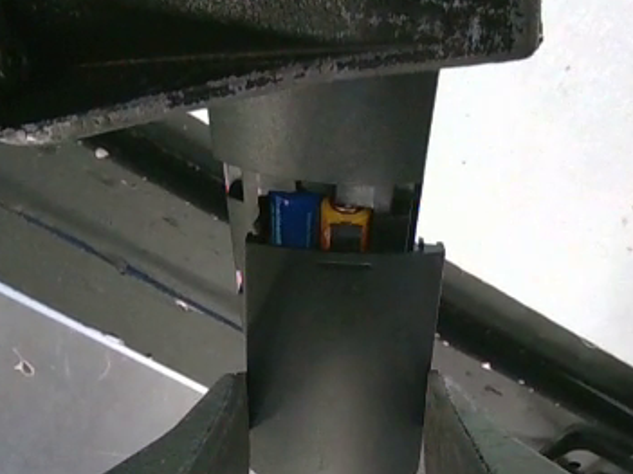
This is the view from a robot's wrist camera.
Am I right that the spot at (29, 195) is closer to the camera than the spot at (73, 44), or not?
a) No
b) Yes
a

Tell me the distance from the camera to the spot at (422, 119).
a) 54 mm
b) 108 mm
b

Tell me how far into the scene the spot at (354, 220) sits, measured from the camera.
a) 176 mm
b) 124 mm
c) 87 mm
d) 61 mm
b

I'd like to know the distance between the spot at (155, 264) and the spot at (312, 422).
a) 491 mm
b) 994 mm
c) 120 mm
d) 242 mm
d

